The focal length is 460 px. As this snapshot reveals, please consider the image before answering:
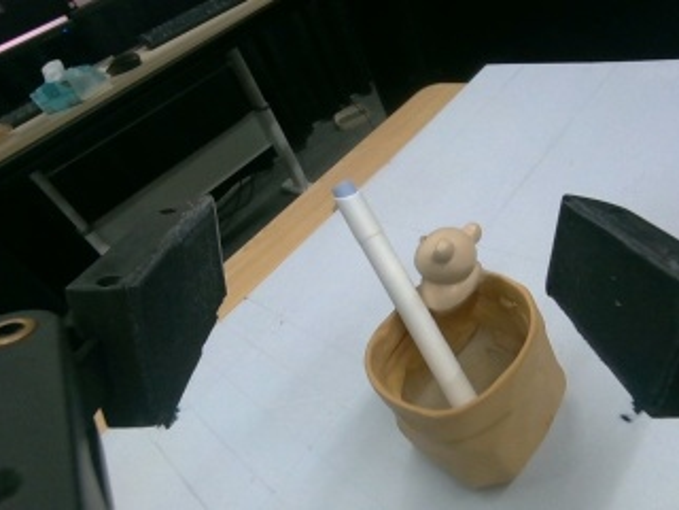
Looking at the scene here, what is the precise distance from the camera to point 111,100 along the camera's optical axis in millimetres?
959

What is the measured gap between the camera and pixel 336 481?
243 millimetres

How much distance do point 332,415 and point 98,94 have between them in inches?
41.46

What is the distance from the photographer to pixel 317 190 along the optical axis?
0.519m

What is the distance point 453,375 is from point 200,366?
224 mm

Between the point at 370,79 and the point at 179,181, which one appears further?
the point at 370,79

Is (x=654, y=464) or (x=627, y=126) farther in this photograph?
(x=627, y=126)

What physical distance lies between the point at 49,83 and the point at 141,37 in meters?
0.470

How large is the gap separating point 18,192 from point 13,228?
10.4 centimetres

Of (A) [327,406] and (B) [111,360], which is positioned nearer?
(B) [111,360]

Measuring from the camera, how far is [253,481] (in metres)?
0.262

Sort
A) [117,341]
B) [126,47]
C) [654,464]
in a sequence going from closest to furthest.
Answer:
[117,341]
[654,464]
[126,47]

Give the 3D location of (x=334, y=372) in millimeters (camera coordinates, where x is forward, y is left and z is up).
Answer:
(298, 3, -76)

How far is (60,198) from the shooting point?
4.545 feet

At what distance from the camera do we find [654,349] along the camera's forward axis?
7.5cm

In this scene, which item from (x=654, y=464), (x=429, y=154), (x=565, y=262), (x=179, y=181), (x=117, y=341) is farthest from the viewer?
(x=179, y=181)

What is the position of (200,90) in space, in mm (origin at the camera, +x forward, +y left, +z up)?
(1614, 480, 571)

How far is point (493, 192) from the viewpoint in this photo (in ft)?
1.217

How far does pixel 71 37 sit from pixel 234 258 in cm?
129.8

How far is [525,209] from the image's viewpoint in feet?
1.117

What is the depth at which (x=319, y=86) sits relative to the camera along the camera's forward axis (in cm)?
205.4

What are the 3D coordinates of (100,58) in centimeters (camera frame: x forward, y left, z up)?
(144.4, 73.5, 60.6)
